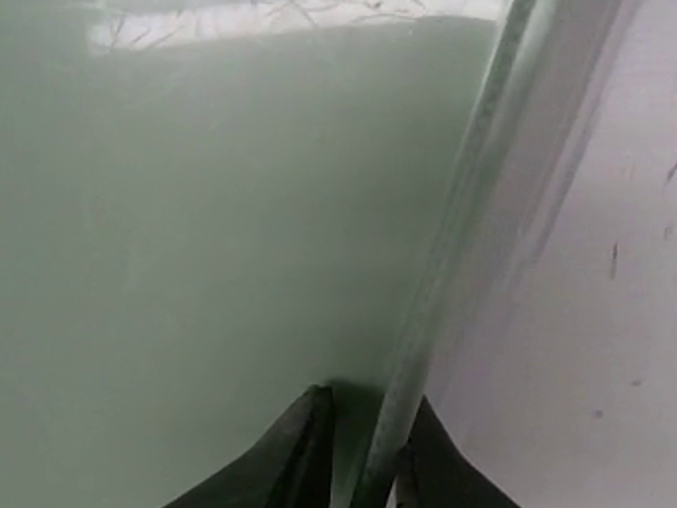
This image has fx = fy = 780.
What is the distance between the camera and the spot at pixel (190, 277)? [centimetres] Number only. 15.9
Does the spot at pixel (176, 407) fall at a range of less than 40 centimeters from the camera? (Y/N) Y.
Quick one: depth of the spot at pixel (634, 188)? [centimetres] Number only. 31.9
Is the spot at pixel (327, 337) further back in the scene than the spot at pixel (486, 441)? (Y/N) N.
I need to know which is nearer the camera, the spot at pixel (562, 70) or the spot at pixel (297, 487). spot at pixel (297, 487)
